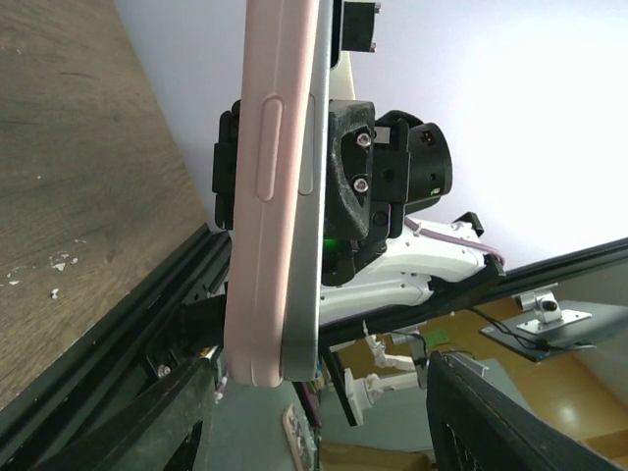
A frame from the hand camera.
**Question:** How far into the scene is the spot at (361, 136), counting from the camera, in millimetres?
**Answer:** 179 millimetres.

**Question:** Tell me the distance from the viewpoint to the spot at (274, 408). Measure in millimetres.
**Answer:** 737 millimetres.

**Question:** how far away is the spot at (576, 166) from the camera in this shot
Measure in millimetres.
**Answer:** 736 millimetres.

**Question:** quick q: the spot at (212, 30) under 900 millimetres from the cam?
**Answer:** Yes.

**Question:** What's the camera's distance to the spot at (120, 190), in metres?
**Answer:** 0.475 metres.

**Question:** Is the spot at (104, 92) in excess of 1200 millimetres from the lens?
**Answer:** No.

